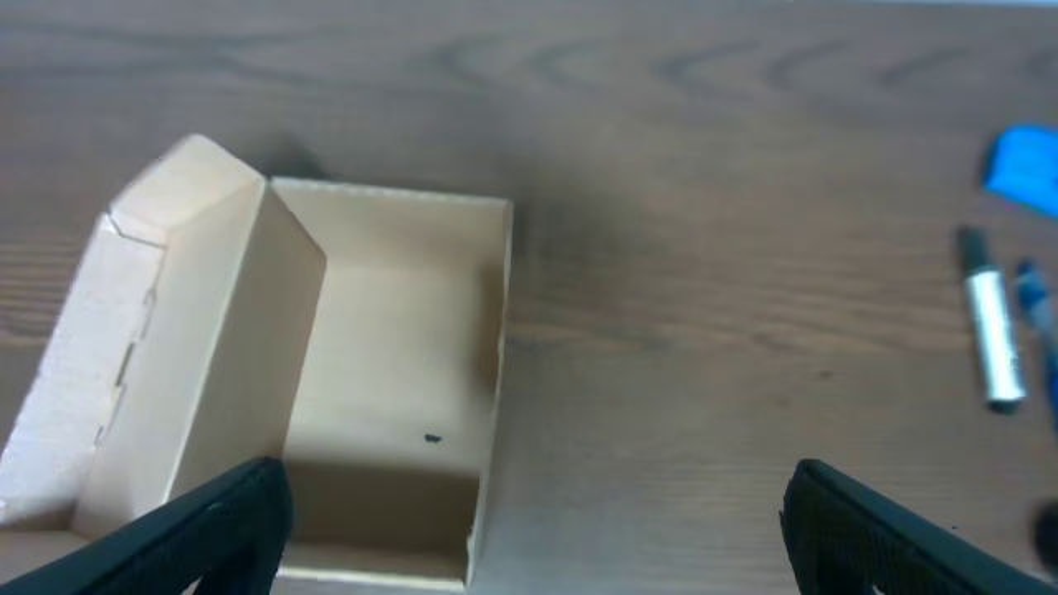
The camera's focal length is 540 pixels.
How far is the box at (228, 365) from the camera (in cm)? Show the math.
Real span ≈ 26.3 cm
Opposite edges: (46, 352), (496, 385)
Span in the image = √((496 - 46)² + (385 - 352)²) = 451 px
Depth = focal length · real span / span in the image = 540 · 26.3 / 451 = 31.5 cm
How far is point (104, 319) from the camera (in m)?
0.33
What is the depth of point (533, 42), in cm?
46.6
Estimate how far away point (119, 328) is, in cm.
33.3
